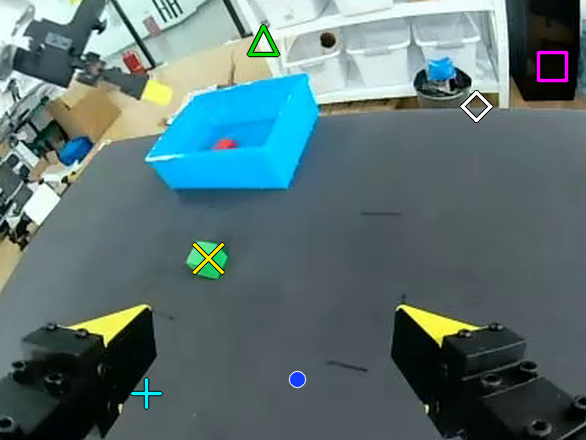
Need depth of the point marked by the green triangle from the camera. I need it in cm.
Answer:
About 142.0cm
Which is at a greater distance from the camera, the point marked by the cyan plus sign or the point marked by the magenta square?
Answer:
The point marked by the magenta square
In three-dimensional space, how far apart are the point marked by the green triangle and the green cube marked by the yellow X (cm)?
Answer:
About 139.5cm
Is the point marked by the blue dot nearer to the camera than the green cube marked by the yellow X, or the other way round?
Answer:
The point marked by the blue dot
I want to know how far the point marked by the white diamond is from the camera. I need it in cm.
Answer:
About 133.1cm
